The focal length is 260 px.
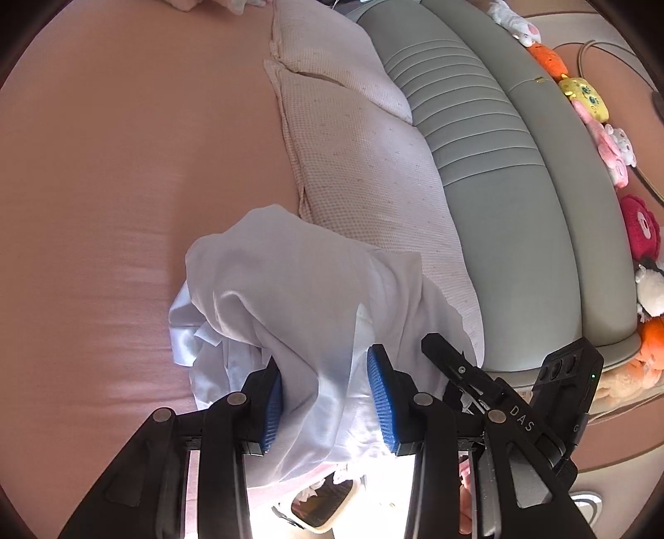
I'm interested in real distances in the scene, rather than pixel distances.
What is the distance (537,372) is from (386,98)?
0.767m

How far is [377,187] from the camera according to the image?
0.382 m

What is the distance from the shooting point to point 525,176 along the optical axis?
0.446 metres

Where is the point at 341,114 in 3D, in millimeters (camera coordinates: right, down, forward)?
(25, -295, 377)

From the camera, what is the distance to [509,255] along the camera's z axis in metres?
0.482

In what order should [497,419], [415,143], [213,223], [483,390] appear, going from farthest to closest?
[415,143]
[213,223]
[483,390]
[497,419]

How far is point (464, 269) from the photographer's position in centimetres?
50.2

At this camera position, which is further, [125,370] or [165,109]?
[165,109]

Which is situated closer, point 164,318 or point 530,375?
point 164,318

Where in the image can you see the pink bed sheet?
(104, 187)

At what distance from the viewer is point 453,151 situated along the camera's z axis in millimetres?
531

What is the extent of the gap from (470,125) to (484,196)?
19.8 centimetres

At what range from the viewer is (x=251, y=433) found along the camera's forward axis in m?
0.067

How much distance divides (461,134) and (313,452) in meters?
0.706

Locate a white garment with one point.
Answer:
(291,286)

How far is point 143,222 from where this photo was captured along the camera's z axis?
0.613 ft

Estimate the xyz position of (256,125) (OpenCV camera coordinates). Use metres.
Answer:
(-0.100, -0.226, 0.307)

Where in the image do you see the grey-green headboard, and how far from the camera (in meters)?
[498, 166], 0.474 meters

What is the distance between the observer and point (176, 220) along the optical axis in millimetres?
212

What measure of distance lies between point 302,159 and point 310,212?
0.267ft
